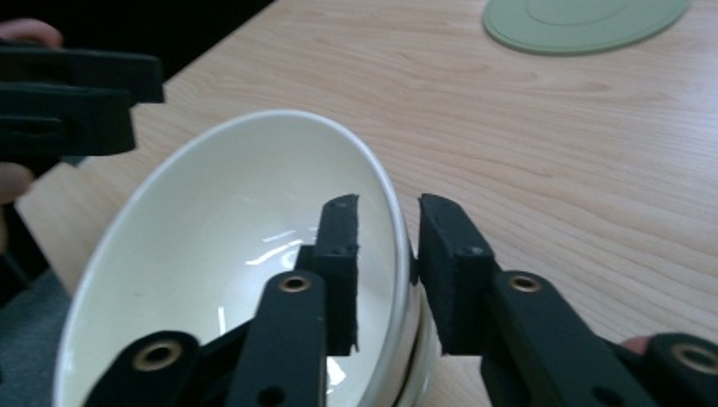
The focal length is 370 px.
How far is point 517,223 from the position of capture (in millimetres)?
219

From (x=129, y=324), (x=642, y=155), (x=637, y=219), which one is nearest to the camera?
(x=129, y=324)

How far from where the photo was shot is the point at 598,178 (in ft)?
0.72

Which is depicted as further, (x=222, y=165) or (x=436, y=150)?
(x=436, y=150)

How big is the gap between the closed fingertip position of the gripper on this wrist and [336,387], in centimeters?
9.9

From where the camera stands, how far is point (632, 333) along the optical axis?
0.17m

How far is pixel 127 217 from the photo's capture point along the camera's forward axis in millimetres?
146

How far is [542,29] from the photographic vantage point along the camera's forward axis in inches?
12.61

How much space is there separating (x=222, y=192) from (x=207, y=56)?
0.44 metres

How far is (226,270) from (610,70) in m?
0.30

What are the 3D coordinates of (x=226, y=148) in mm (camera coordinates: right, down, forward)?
(-50, -21, 139)

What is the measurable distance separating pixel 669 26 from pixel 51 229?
57.2 cm

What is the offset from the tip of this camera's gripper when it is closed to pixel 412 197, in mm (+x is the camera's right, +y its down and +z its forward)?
(28, -10, 141)

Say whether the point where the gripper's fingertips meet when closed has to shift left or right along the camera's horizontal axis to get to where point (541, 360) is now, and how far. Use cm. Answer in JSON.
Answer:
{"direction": "right", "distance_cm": 1.7}

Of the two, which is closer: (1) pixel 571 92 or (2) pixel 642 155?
(2) pixel 642 155

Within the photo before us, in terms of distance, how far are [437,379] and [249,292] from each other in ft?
0.33

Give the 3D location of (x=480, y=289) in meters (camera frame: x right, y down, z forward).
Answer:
(0.024, 0.017, 0.072)

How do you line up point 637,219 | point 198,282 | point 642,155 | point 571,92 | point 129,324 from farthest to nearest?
point 571,92 > point 642,155 > point 637,219 > point 198,282 > point 129,324

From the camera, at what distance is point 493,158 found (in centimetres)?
25.3

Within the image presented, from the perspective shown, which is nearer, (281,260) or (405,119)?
(281,260)

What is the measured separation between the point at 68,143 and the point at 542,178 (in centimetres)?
24.3

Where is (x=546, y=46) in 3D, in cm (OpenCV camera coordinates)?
(15.7, -13.1, 30.6)

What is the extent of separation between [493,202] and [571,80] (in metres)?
0.13

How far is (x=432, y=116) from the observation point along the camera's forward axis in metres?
0.30

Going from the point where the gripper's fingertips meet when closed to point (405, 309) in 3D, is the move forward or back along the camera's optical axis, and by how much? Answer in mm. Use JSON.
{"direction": "back", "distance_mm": 30}

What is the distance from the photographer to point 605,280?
18.5 cm

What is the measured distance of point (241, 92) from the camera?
41.5 centimetres
